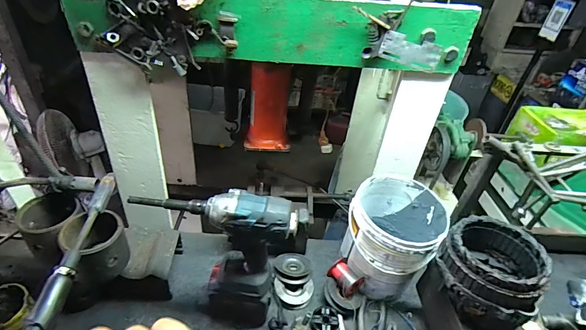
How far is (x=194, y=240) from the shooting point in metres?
0.783

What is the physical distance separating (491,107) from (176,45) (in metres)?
1.800

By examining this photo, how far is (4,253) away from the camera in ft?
2.096

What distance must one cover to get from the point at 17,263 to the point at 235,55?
629 millimetres

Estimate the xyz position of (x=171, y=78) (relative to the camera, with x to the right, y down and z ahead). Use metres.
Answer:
(-0.362, -0.255, 0.962)

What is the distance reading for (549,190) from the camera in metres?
0.611

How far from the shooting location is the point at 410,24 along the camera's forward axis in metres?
0.615

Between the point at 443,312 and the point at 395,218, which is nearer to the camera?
the point at 443,312

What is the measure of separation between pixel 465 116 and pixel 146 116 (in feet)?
4.196

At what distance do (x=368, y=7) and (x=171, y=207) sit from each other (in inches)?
19.16

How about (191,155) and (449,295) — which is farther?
(191,155)

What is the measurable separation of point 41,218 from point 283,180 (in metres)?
1.022

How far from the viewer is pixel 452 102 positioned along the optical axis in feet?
4.900

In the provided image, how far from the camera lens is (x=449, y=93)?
153.9 centimetres

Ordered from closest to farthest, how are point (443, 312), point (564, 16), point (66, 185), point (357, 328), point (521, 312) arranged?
point (521, 312) < point (66, 185) < point (443, 312) < point (357, 328) < point (564, 16)

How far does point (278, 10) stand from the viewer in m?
0.596

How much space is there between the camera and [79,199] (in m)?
0.549

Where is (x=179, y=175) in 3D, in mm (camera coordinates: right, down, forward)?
(-425, 39, 1226)

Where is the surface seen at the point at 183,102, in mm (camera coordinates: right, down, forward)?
(-350, -199, 1031)

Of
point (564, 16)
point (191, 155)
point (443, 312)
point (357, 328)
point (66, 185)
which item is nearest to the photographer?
point (66, 185)

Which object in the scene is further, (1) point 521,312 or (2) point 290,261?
(2) point 290,261

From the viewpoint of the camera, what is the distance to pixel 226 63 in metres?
0.812

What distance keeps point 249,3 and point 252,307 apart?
0.546 meters
